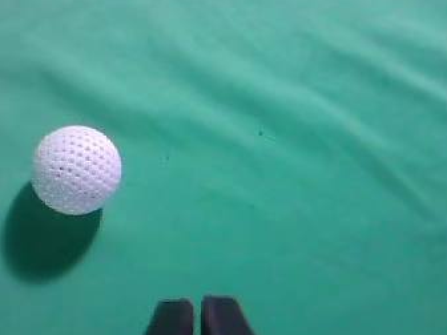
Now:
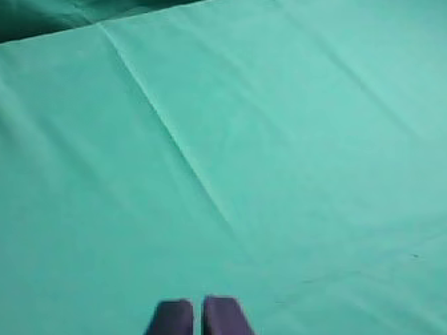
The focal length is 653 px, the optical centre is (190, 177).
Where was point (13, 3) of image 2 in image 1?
out of view
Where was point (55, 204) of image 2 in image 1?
out of view
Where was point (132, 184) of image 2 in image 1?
out of view
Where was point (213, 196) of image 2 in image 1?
out of view
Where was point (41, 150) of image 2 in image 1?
out of view
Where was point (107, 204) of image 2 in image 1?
out of view
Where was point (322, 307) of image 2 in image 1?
out of view
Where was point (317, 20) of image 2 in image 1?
out of view
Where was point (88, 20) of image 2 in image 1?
out of view
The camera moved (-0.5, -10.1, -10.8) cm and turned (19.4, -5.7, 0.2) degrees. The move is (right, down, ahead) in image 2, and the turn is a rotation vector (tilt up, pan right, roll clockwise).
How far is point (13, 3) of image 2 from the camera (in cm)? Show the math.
In image 1: out of view, so can't triangulate
Depth by eye ≈ 68.6 cm
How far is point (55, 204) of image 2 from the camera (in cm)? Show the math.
In image 1: out of view, so can't triangulate
Depth by eye ≈ 55.8 cm
